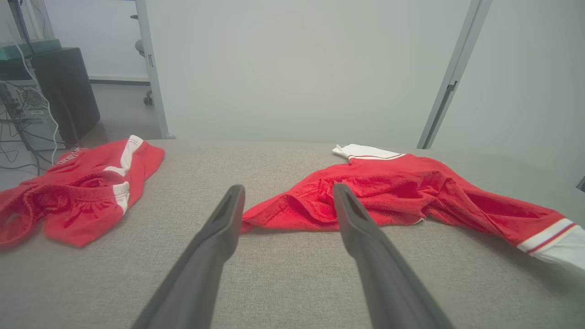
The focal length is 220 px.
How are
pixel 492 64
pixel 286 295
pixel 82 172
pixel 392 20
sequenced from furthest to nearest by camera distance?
pixel 492 64 → pixel 392 20 → pixel 82 172 → pixel 286 295

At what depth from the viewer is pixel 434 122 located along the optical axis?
86.7 cm

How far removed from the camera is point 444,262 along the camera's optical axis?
0.262m

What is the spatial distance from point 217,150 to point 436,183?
0.398 metres

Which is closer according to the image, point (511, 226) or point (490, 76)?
point (511, 226)

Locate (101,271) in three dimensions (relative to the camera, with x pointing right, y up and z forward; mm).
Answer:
(-197, -99, 223)

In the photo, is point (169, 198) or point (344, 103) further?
point (344, 103)

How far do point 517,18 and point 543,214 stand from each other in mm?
806

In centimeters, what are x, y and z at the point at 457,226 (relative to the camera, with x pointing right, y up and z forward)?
(23.1, -7.2, 31.0)

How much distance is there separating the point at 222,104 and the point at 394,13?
0.619 metres

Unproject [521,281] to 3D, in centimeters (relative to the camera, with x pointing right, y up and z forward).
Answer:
(27.1, -12.6, 25.1)

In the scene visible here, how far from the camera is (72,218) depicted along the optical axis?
0.859ft

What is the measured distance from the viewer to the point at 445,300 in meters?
0.227

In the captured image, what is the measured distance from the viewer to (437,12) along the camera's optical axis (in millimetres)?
665

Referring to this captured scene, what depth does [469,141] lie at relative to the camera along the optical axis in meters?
0.919

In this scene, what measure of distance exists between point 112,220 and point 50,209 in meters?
0.099

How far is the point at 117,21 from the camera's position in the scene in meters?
2.243

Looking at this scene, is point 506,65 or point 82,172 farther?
point 506,65

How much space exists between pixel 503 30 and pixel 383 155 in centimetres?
69.5

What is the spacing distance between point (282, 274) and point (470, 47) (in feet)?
3.104

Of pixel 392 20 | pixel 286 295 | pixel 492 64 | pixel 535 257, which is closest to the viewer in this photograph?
pixel 286 295

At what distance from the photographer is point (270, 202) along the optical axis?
278mm

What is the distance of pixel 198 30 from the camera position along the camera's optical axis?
26.16 inches
